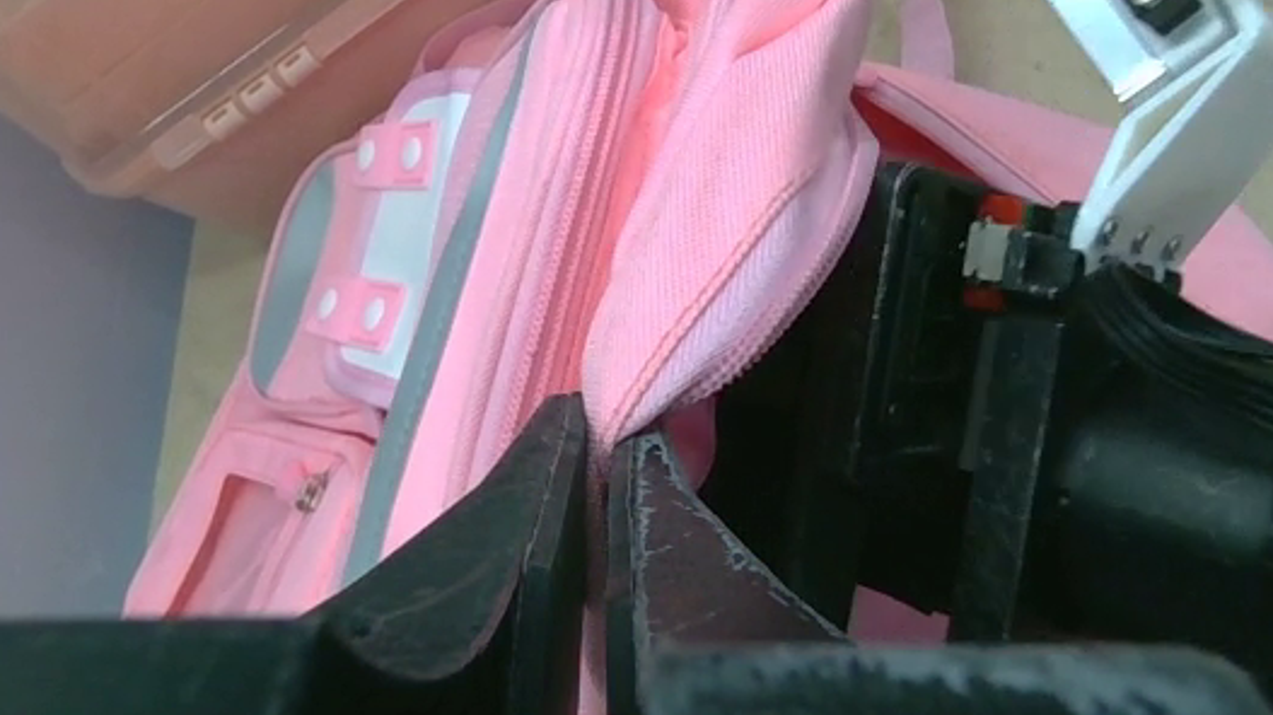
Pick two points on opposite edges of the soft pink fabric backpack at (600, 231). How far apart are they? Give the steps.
Real size ≈ 40.1 cm
Edges: (170, 510), (940, 11)
Size in the image = sqrt((940 - 170)^2 + (510 - 11)^2) = 918 px
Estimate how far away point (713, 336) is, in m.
0.142
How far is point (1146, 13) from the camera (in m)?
0.173
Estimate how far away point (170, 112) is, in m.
0.438
